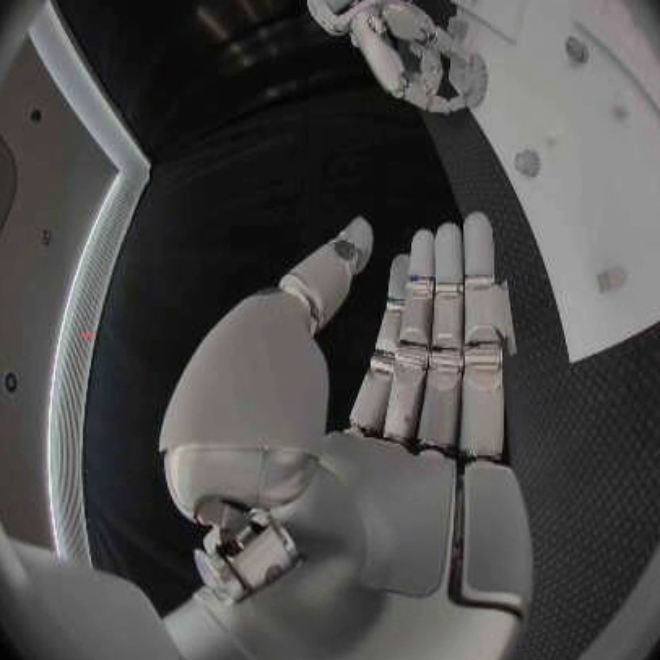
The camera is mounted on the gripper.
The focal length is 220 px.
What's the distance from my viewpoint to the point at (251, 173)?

about 100.7 centimeters

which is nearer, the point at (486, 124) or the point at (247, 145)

the point at (486, 124)

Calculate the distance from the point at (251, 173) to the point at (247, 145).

about 28.3 centimeters

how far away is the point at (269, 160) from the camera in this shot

about 100.8 centimeters

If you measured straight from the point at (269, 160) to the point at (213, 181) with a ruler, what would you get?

about 36.8 centimeters

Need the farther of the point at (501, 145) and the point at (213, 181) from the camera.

the point at (213, 181)

